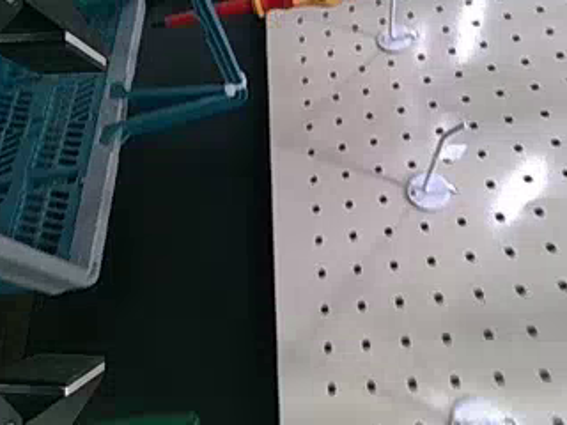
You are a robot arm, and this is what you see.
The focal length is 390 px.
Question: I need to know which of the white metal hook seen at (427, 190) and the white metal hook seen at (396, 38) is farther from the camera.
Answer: the white metal hook seen at (396, 38)

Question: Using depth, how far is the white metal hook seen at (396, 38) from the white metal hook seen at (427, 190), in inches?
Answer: About 6.8 in.

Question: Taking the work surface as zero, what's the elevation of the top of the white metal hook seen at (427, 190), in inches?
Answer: Its top is 2.5 in up.

